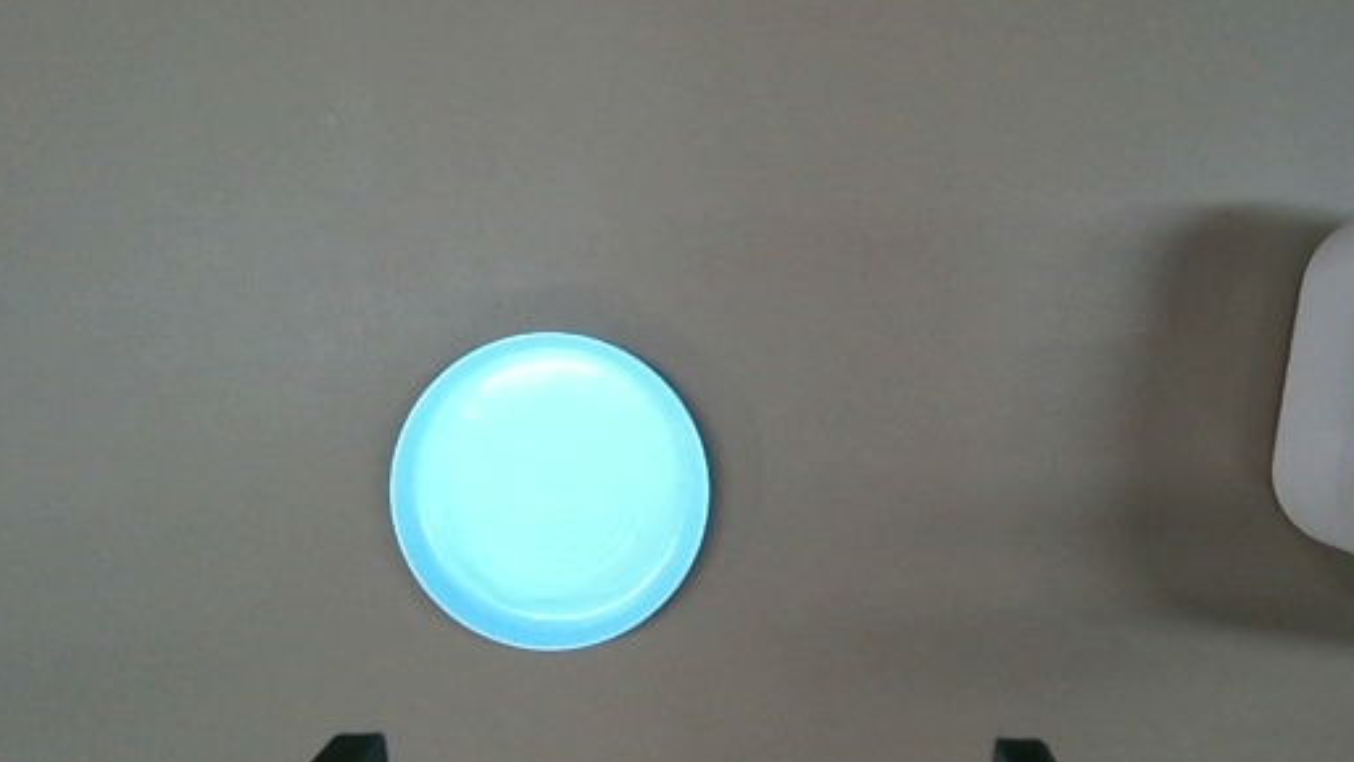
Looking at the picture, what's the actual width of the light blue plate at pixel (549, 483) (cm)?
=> 18.5
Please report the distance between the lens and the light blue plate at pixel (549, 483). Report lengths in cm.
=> 61.0
